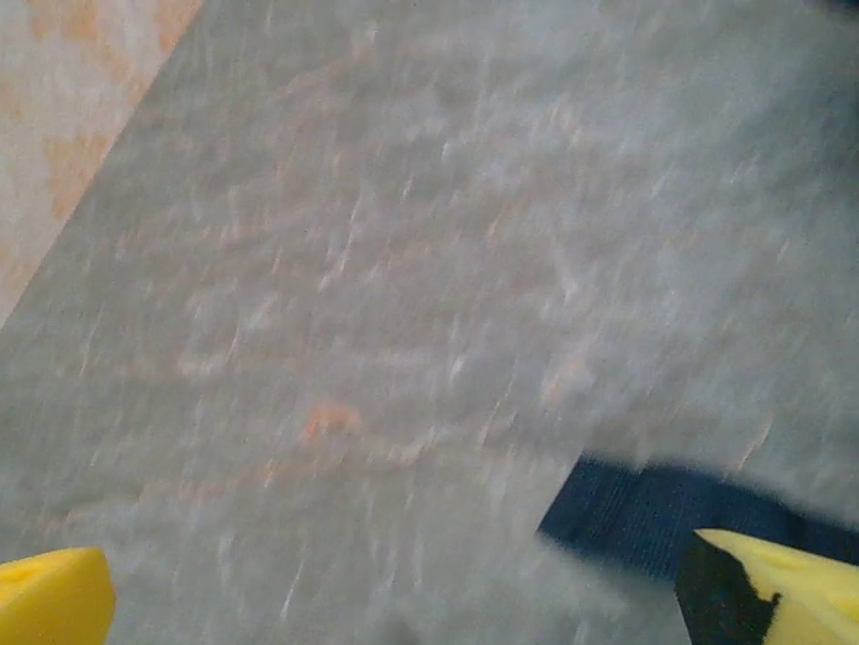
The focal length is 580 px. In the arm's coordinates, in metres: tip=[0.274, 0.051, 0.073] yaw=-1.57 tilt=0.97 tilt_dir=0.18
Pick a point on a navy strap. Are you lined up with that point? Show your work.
Navy strap: pixel (626, 511)
Spot straight below the gripper: (460, 600)
Offset right in the picture ≈ 0.044 m
Offset up in the picture ≈ 0.020 m
Picture right, in the arm's axes = (cos(yaw), sin(yaw)) = (cos(-1.57), sin(-1.57)) = (0.001, -1.000)
Picture up, in the arm's axes = (-sin(yaw), cos(yaw)) = (1.000, 0.001)
Move = offset right × picture right + offset up × picture up = 0.044 × (0.001, -1.000) + 0.020 × (1.000, 0.001) = (0.020, -0.044) m
Target = tip + move = (0.274, 0.051) + (0.020, -0.044) = (0.294, 0.007) m
Distance to move = √(0.020² + (-0.044)²) = 0.048 m
Lined up (within 0.02 m)? 0.048 ≥ 0.02, so no
